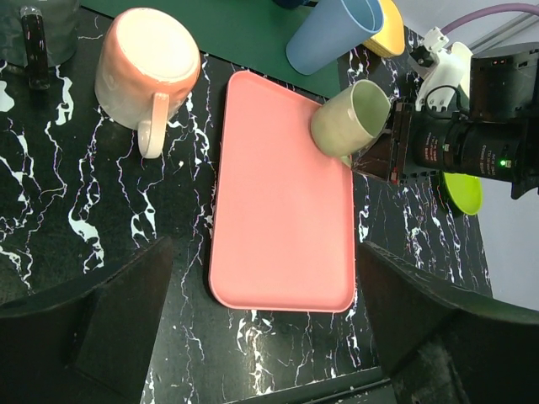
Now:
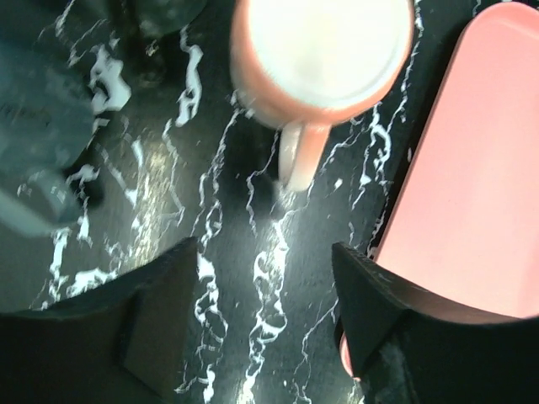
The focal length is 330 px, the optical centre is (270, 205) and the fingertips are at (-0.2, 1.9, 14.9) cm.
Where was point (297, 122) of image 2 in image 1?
[149, 98]
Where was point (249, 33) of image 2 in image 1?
[119, 38]
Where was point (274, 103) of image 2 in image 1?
[135, 81]
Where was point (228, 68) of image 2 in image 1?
[94, 89]
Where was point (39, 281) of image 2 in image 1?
out of view
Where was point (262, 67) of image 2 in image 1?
[127, 59]
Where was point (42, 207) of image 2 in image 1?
out of view
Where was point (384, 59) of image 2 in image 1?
[189, 63]
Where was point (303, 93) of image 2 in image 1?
[151, 73]
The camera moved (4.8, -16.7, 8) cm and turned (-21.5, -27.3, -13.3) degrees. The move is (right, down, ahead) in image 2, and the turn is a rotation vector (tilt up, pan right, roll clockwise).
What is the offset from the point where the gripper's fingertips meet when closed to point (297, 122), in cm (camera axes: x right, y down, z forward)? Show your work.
In image 1: (149, 98)
Lens distortion: small
Without the rotation = (149, 98) rotated by (21.5, 27.3, 13.3) degrees = (353, -71)
Parallax in y = -71 - 122 = -193 px
Pixels from centre = -71 - 205 = -276 px
Depth = (focal length × move down - pixels from centre × move ahead) / parallax = (330 × (-16.7) - (-276) × 8) / (-193) = (-5511 - (-2208)) / (-193) = -3303 / (-193) = 17.1 cm
Right of the camera = (x - centre x) × depth / focal length = (297 - 270) × 17.1 / 330 = 1.4 cm
Down from the camera = (y - centre y) × depth / focal length = (122 - 205) × 17.1 / 330 = -4.3 cm
Offset = (right, down, depth) - fingertips = (1.4, -4.3, 17.1) - (-0.2, 1.9, 14.9) = (1.6, -6.2, 2.2) cm
Is that point where the fingertips would close? no
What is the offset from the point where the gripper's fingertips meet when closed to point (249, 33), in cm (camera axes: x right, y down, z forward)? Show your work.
In image 1: (119, 38)
Lens distortion: small
Without the rotation = (119, 38) rotated by (21.5, 27.3, 13.3) degrees = (334, -162)
Parallax in y = -162 - 33 = -195 px
Pixels from centre = -162 - 205 = -367 px
Depth = (focal length × move down - pixels from centre × move ahead) / parallax = (330 × (-16.7) - (-367) × 8) / (-195) = (-5511 - (-2936)) / (-195) = -2575 / (-195) = 13.2 cm
Right of the camera = (x - centre x) × depth / focal length = (249 - 270) × 13.2 / 330 = -0.8 cm
Down from the camera = (y - centre y) × depth / focal length = (33 - 205) × 13.2 / 330 = -6.9 cm
Offset = (right, down, depth) - fingertips = (-0.8, -6.9, 13.2) - (-0.2, 1.9, 14.9) = (-0.6, -8.8, -1.7) cm
Is that point where the fingertips would close? no
